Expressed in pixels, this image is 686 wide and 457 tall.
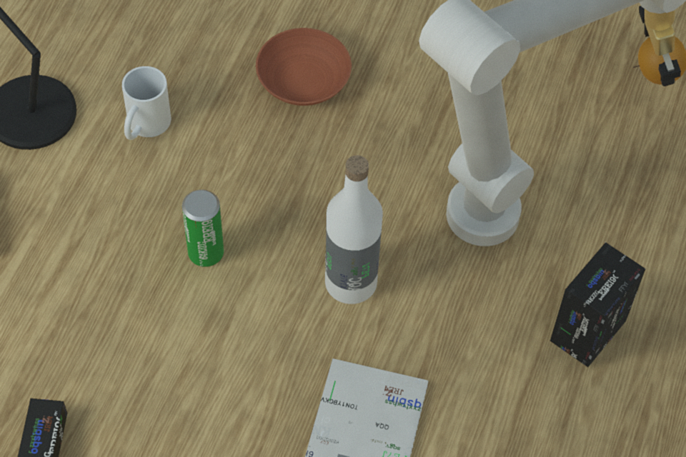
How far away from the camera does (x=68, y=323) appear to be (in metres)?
2.168

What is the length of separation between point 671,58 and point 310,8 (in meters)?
0.590

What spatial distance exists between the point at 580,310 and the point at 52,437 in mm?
730

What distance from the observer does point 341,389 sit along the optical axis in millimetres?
2111

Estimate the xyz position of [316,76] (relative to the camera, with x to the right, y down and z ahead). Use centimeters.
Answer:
(-4.1, -24.1, 240.8)

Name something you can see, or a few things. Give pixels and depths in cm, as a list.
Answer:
- mug [146, 103]: 226.9 cm
- bottle [353, 237]: 203.9 cm

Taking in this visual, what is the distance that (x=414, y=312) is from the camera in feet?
7.185

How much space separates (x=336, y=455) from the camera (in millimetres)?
2058

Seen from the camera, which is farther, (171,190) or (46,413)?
(171,190)

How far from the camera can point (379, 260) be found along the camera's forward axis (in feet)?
7.333

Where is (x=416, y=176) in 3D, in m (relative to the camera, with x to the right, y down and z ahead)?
(0.112, -0.080, 2.316)

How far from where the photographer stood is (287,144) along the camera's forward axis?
234.2 cm

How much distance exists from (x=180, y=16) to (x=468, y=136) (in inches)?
26.28

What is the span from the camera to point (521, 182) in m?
2.159

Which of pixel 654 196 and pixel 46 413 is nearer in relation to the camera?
pixel 46 413

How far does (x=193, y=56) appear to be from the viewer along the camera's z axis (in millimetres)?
2429

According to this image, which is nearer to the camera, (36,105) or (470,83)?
(470,83)

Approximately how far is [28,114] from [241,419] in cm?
61.0
